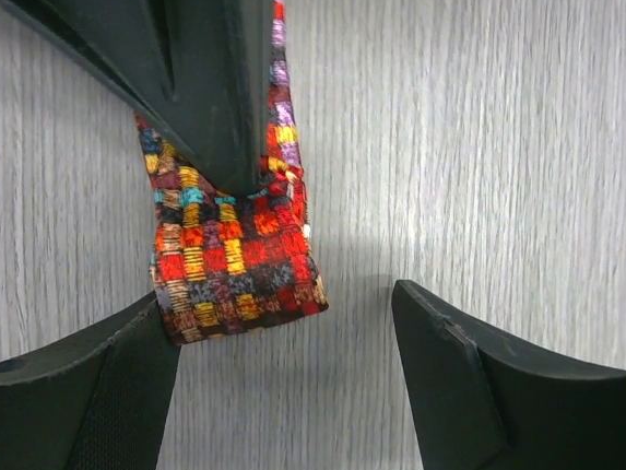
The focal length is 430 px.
Q1. which one is more distant the spot at pixel (74,171) or the spot at pixel (199,45)
A1. the spot at pixel (74,171)

Q2. Of the two, the spot at pixel (486,429) and the spot at pixel (523,9), which one is farther back?
A2. the spot at pixel (523,9)

Q3. Please tell me the depth of the spot at pixel (160,331) as seen from the camera. No need to be exact.
A3. 117 millimeters

Q4. Relative to the spot at pixel (251,236), how far back does the spot at pixel (504,235) sit? No need to be exact.
A4. 37 millimeters

Q5. How far is the spot at pixel (199,45) located from the spot at pixel (486,429)? No need to be exact.
A5. 105 millimeters

